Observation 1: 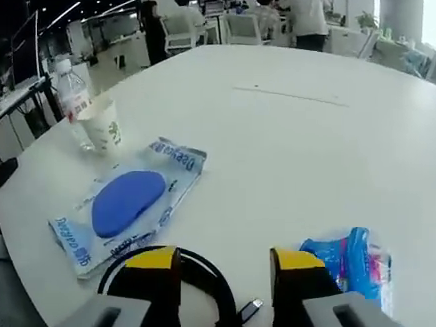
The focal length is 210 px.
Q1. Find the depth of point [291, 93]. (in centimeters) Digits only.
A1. 45.3

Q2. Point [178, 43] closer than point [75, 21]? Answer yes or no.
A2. yes

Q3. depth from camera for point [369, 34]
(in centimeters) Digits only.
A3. 194.9

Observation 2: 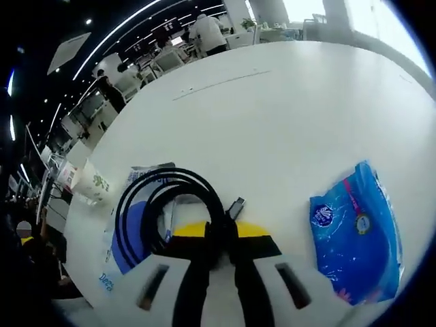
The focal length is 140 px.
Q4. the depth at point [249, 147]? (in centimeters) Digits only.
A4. 18.2

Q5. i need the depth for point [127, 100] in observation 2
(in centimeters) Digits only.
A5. 233.0

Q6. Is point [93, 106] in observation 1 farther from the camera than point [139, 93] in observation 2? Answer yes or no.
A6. no

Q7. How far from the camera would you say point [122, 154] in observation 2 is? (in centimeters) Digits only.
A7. 30.4

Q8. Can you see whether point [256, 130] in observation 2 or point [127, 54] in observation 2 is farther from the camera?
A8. point [127, 54] in observation 2

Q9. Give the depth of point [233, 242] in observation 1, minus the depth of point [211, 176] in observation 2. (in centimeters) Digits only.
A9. 2.7

